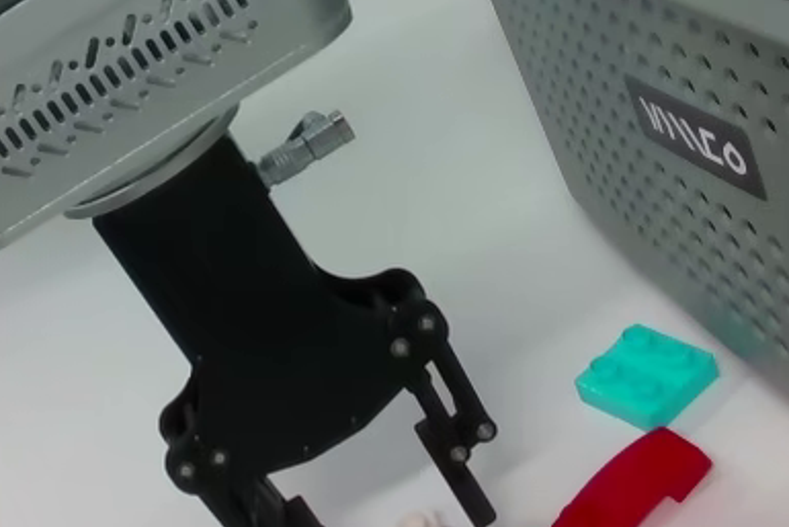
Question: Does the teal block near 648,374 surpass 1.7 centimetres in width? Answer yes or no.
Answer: Yes.

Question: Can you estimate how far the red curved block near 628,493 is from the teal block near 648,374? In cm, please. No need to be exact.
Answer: 5

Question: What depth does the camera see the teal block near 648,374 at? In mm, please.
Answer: 389

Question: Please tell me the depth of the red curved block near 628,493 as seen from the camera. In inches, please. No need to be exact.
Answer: 14

